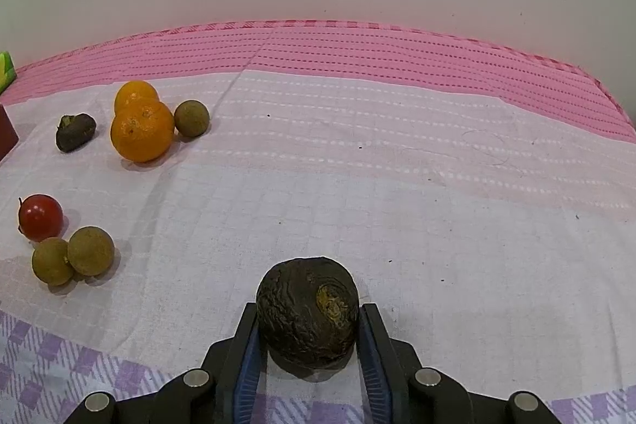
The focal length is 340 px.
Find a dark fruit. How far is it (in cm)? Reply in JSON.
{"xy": [307, 298], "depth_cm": 10.4}
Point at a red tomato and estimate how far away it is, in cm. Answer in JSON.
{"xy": [40, 214], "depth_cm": 14.1}
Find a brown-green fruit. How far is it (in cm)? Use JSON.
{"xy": [89, 249], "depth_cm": 12.6}
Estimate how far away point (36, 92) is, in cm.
30.3
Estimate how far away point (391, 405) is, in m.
0.071
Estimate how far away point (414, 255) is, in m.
0.147
